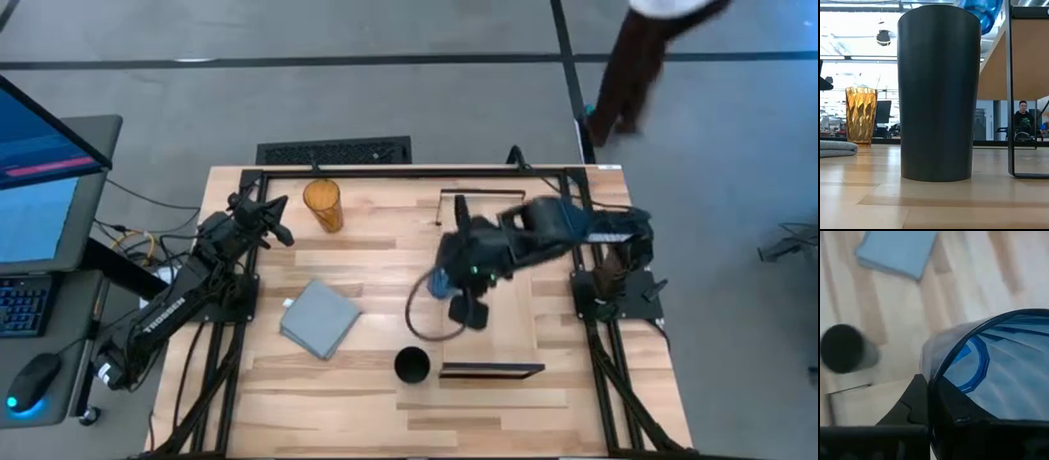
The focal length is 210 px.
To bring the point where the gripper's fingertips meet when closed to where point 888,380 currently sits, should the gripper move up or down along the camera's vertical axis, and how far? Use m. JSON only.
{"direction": "down", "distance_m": 0.052}

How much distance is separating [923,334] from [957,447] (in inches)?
14.68

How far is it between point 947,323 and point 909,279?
12.5 cm

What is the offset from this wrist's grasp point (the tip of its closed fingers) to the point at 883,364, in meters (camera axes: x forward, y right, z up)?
(0.312, -0.100, -0.021)

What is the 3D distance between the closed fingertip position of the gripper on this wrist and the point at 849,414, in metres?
0.21

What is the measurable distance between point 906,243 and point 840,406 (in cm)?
35.2

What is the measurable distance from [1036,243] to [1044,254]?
28 mm

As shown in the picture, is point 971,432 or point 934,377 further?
point 934,377

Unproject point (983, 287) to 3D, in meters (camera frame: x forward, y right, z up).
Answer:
(0.445, 0.099, 0.120)

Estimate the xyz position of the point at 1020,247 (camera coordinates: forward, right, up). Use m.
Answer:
(0.456, 0.175, 0.203)

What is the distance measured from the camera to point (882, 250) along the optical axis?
430 millimetres

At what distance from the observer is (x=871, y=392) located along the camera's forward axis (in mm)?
271

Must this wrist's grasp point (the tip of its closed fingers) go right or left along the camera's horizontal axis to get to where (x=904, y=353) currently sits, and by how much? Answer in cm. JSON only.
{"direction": "left", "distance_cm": 5.8}

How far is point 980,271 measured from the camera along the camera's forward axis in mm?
449

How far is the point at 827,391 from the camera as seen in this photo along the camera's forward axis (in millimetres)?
411

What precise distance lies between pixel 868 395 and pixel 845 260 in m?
0.33

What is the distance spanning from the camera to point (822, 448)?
3.4 centimetres

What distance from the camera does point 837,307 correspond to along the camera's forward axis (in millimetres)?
432

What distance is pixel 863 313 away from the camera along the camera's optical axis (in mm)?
433

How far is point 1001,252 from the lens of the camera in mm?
454

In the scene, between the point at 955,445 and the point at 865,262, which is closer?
the point at 955,445

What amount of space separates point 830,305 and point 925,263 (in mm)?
229

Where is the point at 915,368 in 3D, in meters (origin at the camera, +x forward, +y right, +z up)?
(0.422, -0.039, -0.046)

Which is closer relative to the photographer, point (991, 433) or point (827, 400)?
point (991, 433)

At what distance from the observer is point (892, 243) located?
0.43 m

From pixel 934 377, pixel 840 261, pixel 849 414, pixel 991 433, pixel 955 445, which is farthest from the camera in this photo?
pixel 840 261

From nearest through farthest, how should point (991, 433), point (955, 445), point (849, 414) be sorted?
point (991, 433), point (955, 445), point (849, 414)
